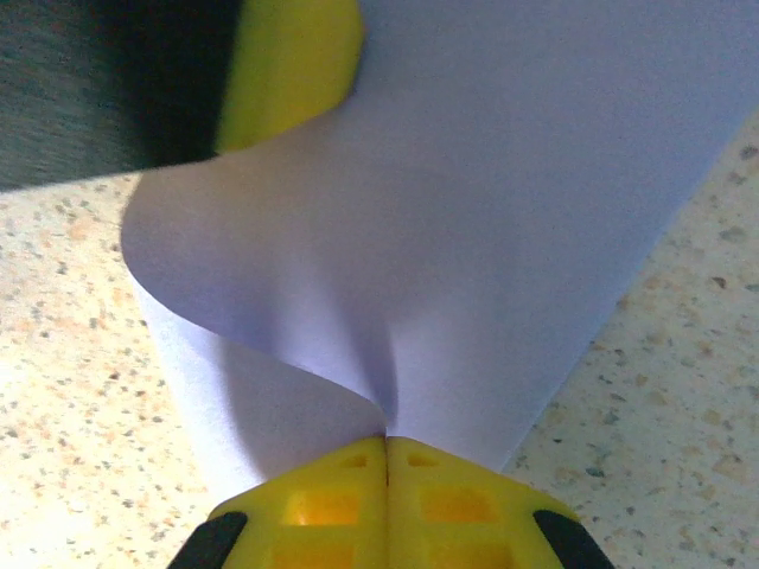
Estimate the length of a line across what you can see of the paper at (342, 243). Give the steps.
Real size ~ 12.2 cm
Edges: (128, 265), (675, 211)
Apparent size = sqrt((675 - 128)**2 + (265 - 211)**2) = 550 px
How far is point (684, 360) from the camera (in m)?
0.084
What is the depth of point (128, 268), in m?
0.118
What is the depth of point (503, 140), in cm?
8.7
